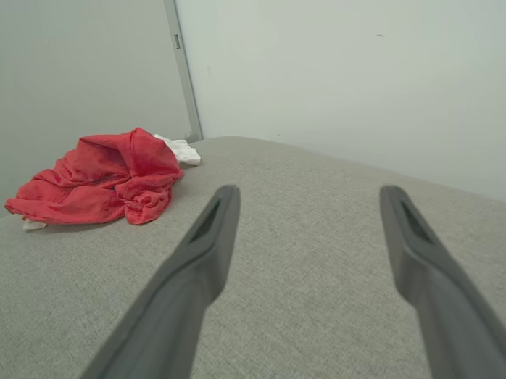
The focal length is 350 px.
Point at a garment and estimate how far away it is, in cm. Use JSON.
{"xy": [109, 181], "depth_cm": 40.5}
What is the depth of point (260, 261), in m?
0.313
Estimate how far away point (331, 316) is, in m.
0.255
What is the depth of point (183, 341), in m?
0.068
